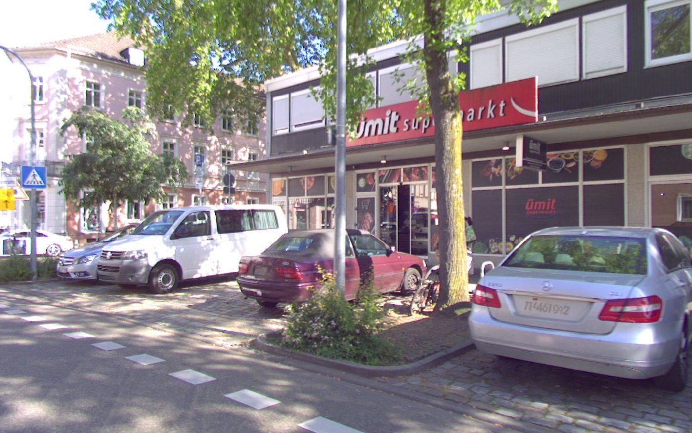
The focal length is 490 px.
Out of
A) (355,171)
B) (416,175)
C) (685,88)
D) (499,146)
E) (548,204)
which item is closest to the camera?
(685,88)

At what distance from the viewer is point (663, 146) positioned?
11197 millimetres

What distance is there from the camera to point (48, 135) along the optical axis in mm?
31053

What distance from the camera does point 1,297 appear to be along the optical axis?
419 inches

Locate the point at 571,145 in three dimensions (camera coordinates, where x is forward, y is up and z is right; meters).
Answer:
(12.58, 1.78, 5.83)

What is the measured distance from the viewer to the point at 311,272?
7.80 metres

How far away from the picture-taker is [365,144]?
47.6 ft

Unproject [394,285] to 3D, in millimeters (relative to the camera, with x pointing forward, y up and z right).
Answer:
(9532, -1292, 943)

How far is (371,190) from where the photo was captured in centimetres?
1709

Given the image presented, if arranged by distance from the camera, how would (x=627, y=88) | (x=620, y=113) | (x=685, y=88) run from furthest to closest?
1. (x=627, y=88)
2. (x=685, y=88)
3. (x=620, y=113)

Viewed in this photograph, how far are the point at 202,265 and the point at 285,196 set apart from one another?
8.60 m

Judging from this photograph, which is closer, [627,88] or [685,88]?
[685,88]

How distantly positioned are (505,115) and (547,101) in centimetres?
223

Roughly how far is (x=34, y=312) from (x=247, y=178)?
33.3 metres

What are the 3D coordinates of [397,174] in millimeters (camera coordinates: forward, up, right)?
(16355, 1345, 1701)

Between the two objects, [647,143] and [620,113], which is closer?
[620,113]

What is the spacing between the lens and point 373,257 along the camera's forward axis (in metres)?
5.89

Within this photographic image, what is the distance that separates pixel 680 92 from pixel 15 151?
34.8 m

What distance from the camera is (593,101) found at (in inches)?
479

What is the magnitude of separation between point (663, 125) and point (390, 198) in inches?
392

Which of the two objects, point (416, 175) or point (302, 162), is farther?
point (302, 162)

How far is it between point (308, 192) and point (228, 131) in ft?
75.7

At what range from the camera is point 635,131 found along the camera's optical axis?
1155 centimetres
